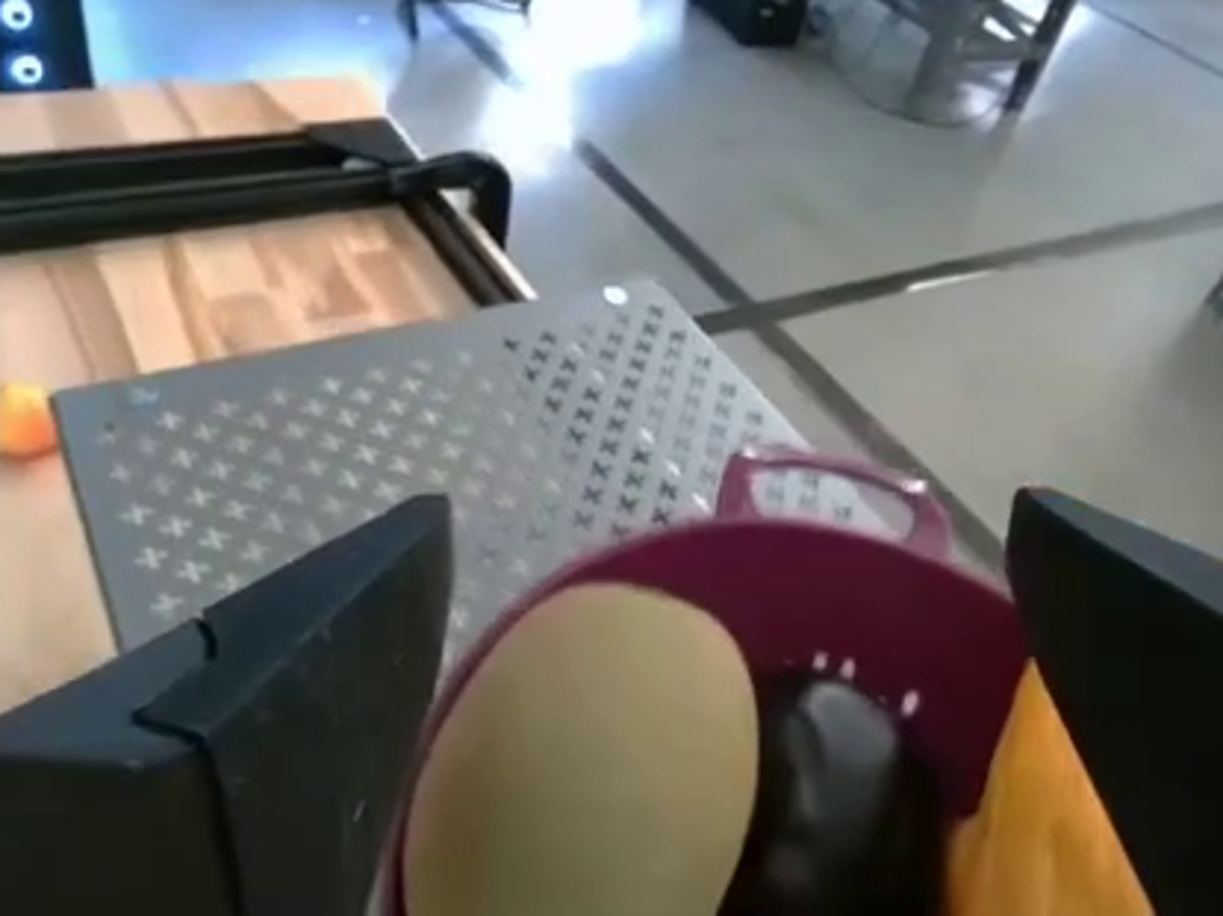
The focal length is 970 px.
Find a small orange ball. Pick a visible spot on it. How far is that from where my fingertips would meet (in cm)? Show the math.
Where the fingertips would meet: at (758, 542), depth ~ 10.9 cm
Small orange ball: at (16, 416), depth ~ 41.1 cm
Forward = object depth - fingertip depth = 41.1 - 10.9 = 30.2 cm
Right of the fingertips ~ -29.0 cm
Down from the fingertips ~ -0.2 cm
Straight-line distance = sqrt(forward**2 + right**2 + down**2) = sqrt(30.2**2 + (-29.0)**2 + (-0.2)**2) = 41.9 cm
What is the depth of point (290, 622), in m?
0.074
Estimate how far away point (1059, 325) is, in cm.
237.9
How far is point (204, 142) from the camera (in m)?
0.612
